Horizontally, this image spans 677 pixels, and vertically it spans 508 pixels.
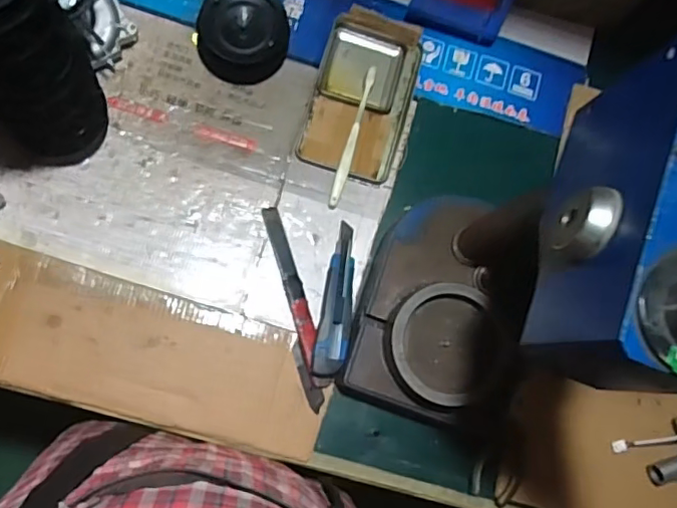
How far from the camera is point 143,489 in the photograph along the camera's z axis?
1.098ft

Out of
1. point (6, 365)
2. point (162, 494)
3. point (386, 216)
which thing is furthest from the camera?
point (386, 216)

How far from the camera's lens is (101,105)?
0.611m

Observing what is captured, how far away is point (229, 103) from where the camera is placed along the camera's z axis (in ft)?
2.230

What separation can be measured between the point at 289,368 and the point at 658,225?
1.352 feet

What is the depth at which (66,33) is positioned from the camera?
467mm

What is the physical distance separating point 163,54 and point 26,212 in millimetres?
250

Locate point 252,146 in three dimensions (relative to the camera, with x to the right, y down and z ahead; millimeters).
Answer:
(-105, -129, 675)

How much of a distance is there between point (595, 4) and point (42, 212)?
2.410 feet

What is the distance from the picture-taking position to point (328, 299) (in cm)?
63.9

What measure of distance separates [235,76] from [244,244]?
20.7 cm

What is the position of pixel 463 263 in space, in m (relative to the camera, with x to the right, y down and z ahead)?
(0.138, 0.012, 0.648)

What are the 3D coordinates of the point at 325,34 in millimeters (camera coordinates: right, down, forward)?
(-19, -270, 713)

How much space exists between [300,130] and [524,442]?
45.0 centimetres

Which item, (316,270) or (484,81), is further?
(484,81)

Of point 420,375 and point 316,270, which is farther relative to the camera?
point 316,270

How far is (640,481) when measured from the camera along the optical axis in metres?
0.685

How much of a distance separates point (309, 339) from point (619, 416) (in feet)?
1.285

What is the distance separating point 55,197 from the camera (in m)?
0.612

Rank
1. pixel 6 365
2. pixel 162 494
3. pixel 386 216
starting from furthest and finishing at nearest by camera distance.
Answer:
pixel 386 216, pixel 6 365, pixel 162 494

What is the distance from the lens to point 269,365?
2.049ft

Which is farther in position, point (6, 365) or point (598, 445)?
point (598, 445)

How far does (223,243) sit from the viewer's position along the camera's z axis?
0.639m
